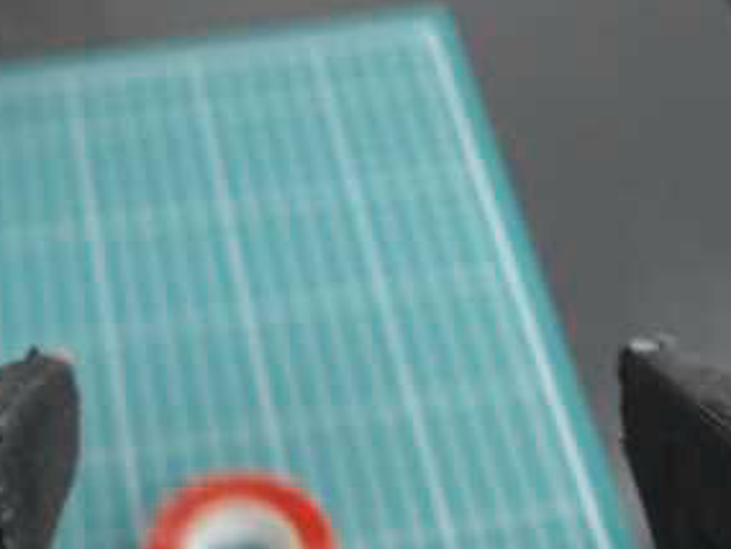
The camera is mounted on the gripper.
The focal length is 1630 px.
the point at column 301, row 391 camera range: 22.6 inches
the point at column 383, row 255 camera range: 24.1 inches
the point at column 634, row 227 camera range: 24.6 inches
